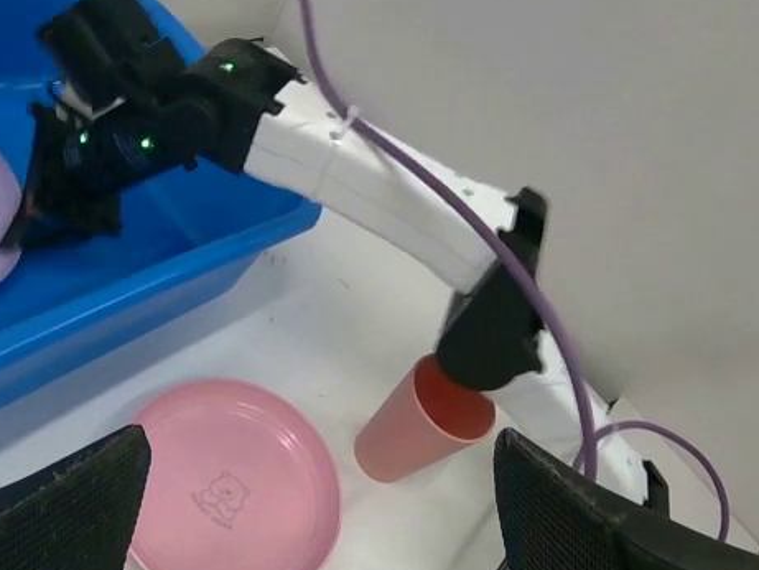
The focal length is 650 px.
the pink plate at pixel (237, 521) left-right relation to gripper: Left.
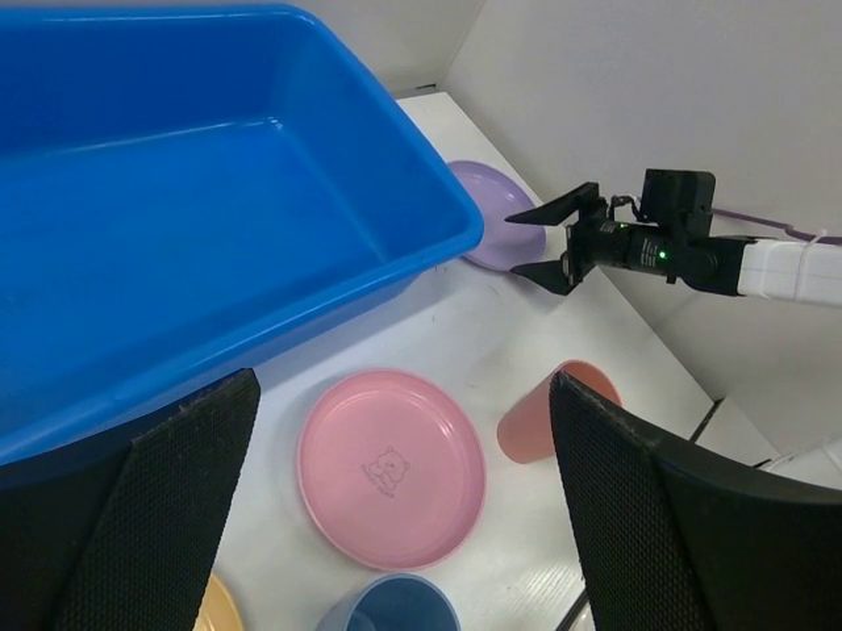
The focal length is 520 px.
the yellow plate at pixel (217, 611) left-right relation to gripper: Left.
